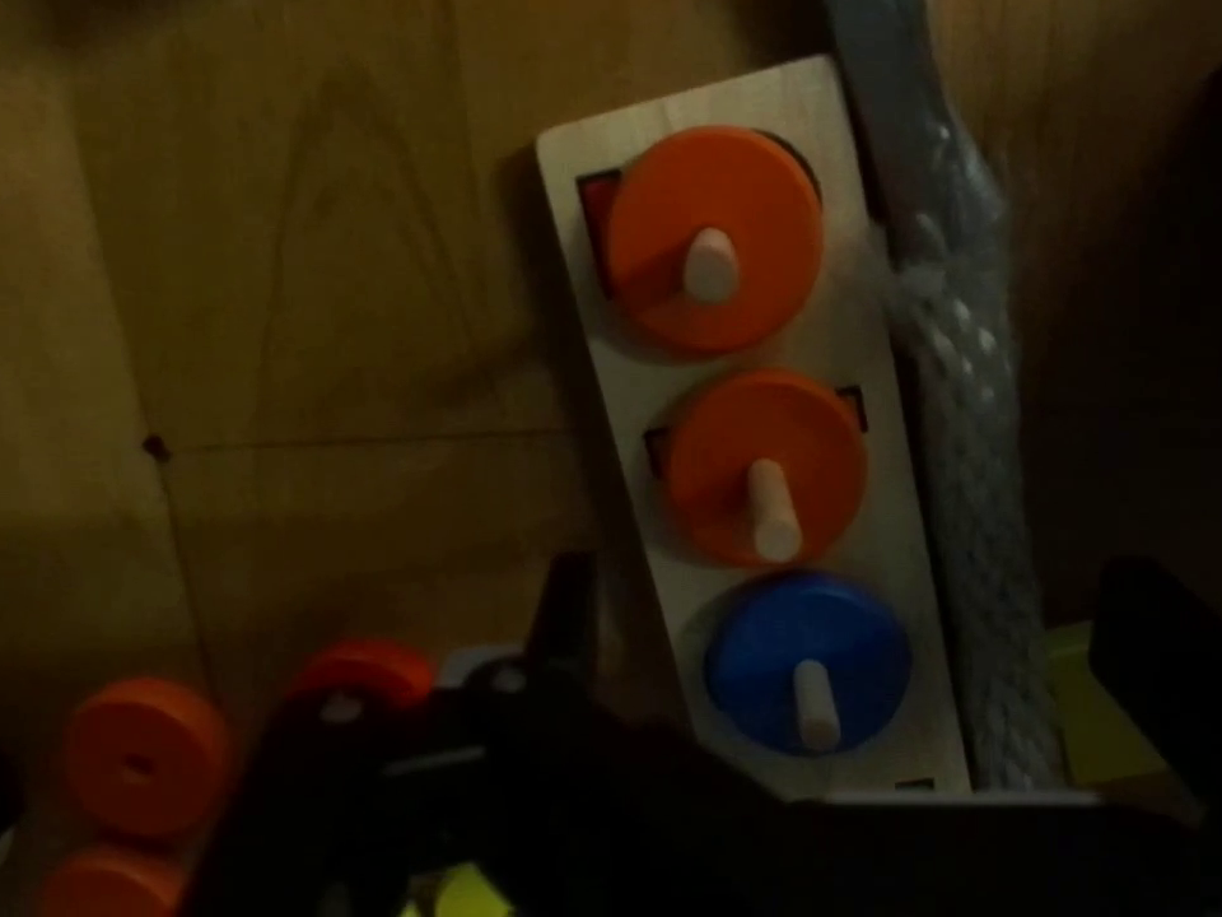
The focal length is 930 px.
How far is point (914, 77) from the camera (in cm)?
14.5
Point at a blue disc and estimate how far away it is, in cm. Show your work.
Location: (803, 619)
Edges: (729, 617), (893, 716)
Apparent span = √((893 - 729)² + (716 - 617)²) = 192 px
Physical span ≈ 3.7 cm
Depth = focal length × physical span / apparent span = 930 × 3.7 / 192 = 17.9 cm
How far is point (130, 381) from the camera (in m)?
0.19
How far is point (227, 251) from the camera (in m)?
0.18
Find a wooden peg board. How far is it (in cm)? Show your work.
Location: (831, 345)
Edges: (630, 493), (902, 421)
Apparent span = √((902 - 630)² + (493 - 421)²) = 281 px
Physical span ≈ 5.2 cm
Depth = focal length × physical span / apparent span = 930 × 5.2 / 281 = 17.2 cm
